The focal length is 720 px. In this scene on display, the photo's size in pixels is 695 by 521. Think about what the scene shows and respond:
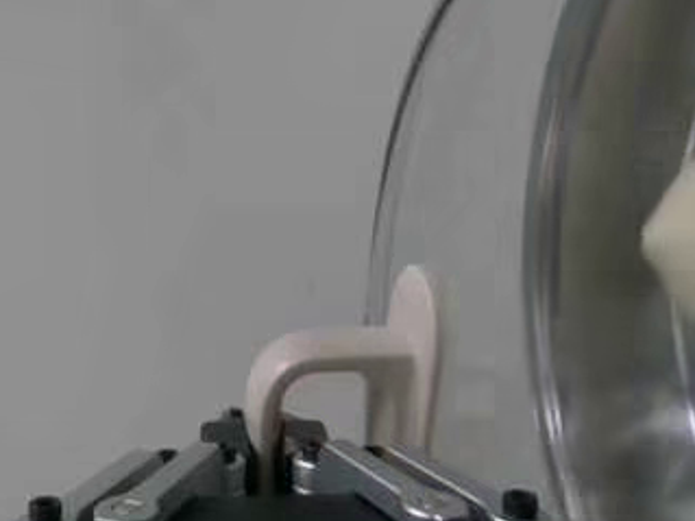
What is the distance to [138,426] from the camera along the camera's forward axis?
568 mm

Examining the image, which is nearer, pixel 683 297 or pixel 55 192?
pixel 683 297

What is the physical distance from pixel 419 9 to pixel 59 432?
17.15 inches

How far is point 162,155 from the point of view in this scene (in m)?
0.535

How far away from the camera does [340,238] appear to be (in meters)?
0.560

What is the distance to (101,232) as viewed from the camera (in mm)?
540

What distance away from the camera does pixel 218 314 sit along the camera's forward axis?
1.837 ft

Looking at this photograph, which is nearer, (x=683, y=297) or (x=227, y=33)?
(x=683, y=297)

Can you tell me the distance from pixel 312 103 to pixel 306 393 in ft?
0.750

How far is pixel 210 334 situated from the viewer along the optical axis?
56.2cm

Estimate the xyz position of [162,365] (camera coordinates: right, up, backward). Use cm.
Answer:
(-15.0, -8.4, -56.2)

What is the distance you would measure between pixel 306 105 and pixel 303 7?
71 millimetres

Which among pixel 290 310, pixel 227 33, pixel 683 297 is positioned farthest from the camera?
pixel 290 310

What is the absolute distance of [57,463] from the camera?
56.7 centimetres

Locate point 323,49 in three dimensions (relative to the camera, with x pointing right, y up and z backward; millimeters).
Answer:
(-20, 156, -535)

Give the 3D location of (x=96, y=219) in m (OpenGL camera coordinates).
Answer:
(-0.197, 0.032, -0.538)

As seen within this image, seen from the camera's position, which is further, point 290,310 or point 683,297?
point 290,310

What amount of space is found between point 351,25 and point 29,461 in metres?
0.435

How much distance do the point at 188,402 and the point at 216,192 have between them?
0.562 feet

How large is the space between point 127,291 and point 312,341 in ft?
1.202

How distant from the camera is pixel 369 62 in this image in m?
0.540

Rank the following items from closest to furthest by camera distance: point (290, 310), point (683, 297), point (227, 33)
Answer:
point (683, 297), point (227, 33), point (290, 310)

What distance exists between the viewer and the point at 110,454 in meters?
0.569
